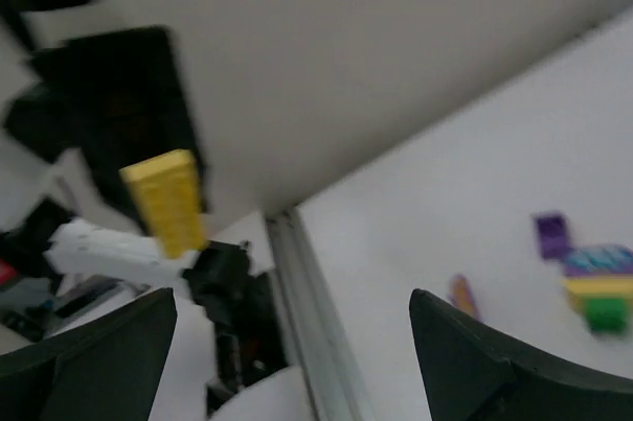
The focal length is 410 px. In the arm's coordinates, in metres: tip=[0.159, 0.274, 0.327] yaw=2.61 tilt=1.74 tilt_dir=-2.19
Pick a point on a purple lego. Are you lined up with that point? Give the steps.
Purple lego: at (555, 243)
Going straight down, the gripper lands: below the picture
Gap right in the picture ≈ 0.166 m
Gap up in the picture ≈ 0.250 m
Picture right, in the arm's axes = (cos(yaw), sin(yaw)) = (cos(2.61), sin(2.61)) = (-0.862, 0.507)
Picture up, in the arm's axes = (-sin(yaw), cos(yaw)) = (-0.507, -0.862)
Move = gap right × picture right + gap up × picture up = 0.166 × (-0.862, 0.507) + 0.250 × (-0.507, -0.862) = (-0.270, -0.131) m
Target = tip + move = (0.159, 0.274) + (-0.270, -0.131) = (-0.111, 0.143) m
Distance to move = √((-0.270)² + (-0.131)²) = 0.300 m
Lined up (within 0.02 m)? 0.300 ≥ 0.02, so no
